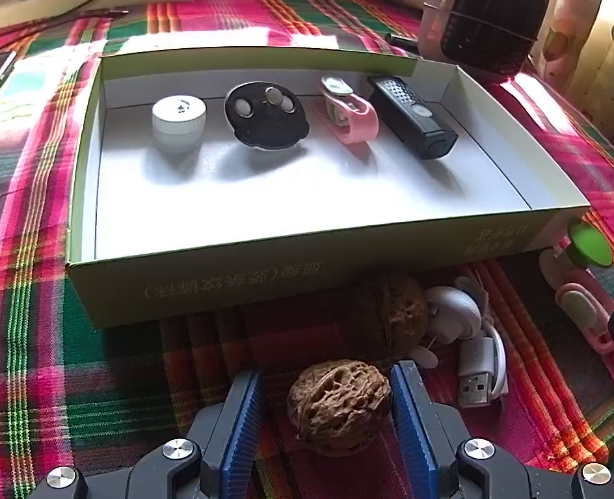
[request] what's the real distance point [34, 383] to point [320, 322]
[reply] Somewhere around 107 mm.
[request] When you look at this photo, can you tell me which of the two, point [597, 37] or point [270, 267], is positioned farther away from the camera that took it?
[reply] I'd go with point [597, 37].
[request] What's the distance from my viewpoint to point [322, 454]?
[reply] 105 mm from the camera.
